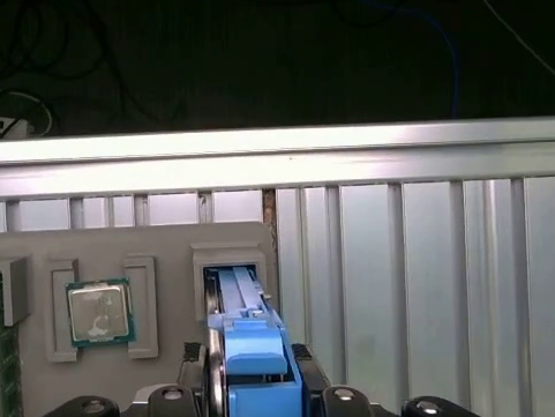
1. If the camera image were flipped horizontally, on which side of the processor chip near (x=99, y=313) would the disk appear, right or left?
Left.
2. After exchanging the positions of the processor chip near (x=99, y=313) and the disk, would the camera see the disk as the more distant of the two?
Yes.
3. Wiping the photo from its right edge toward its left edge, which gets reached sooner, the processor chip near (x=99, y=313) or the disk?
The disk.
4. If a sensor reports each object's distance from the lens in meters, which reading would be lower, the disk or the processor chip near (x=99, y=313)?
The disk.
